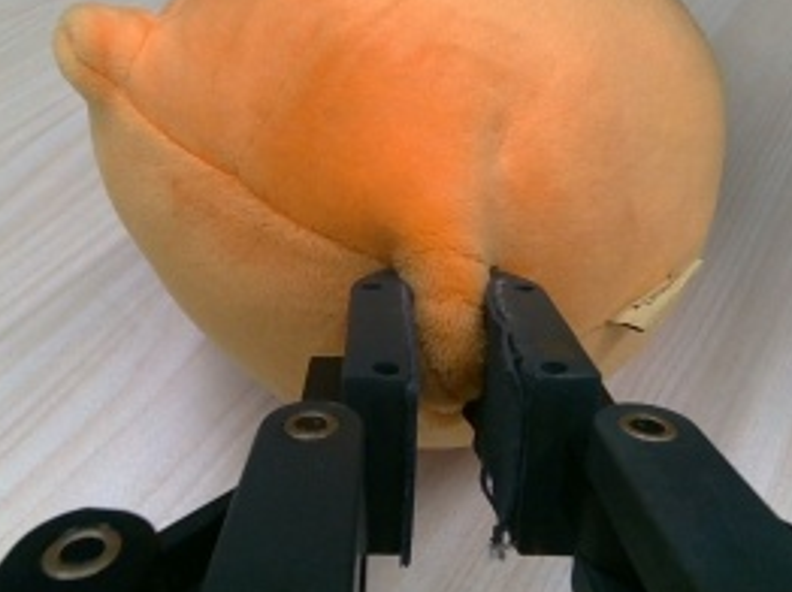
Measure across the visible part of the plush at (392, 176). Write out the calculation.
Physical size ≈ 10.8 cm
Opposite edges: (155, 270), (709, 53)
Size in pixels = √((709 − 155)² + (270 − 53)²) = 595 px
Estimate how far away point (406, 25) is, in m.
0.10
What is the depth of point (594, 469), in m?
0.07
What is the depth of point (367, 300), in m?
0.09
